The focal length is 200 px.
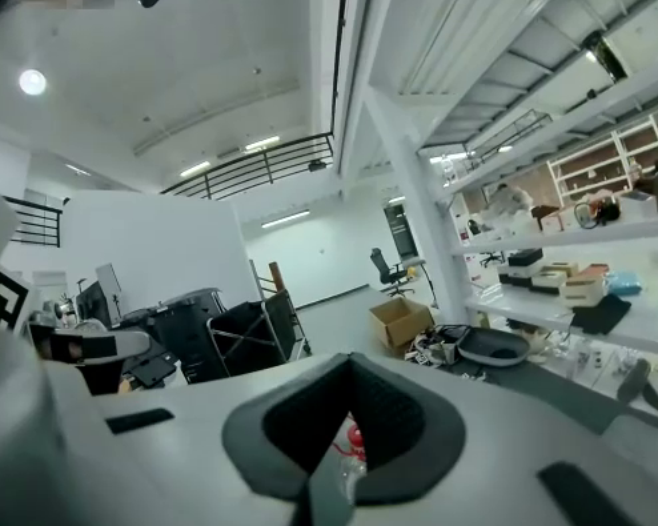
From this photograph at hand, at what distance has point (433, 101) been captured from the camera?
1.93 metres

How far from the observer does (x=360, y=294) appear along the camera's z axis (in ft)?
15.21

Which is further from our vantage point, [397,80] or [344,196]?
[344,196]

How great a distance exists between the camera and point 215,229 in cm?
229.9

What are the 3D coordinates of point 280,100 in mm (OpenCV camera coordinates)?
(-1575, -4895, 5061)

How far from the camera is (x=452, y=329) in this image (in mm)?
1328

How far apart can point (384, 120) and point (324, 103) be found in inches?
167.80

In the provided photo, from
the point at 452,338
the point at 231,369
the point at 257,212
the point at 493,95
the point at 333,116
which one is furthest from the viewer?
the point at 257,212

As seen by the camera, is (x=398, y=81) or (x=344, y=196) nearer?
(x=398, y=81)

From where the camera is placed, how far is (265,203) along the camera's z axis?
4330mm

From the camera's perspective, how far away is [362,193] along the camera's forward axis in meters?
5.31

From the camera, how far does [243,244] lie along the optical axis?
7.916 ft

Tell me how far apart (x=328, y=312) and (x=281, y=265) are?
204.6 centimetres

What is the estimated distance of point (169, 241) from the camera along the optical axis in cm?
207.8

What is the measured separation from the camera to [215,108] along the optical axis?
4597 mm

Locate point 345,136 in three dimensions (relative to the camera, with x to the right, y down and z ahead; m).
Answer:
(0.217, -1.869, 2.662)

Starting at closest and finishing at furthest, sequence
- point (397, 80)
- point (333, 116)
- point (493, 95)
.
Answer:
1. point (493, 95)
2. point (397, 80)
3. point (333, 116)

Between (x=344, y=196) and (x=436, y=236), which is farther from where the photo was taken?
(x=344, y=196)

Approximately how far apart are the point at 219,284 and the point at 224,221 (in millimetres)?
773

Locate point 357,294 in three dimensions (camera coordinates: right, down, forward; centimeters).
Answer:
(67.9, 76.7, 472.7)

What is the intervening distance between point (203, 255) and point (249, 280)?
2.053 feet

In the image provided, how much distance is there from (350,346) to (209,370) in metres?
1.39

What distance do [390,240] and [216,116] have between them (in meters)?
6.39
